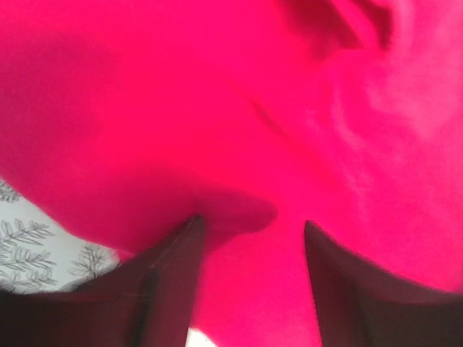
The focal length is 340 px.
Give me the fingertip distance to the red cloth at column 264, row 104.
roughly 5.2 centimeters
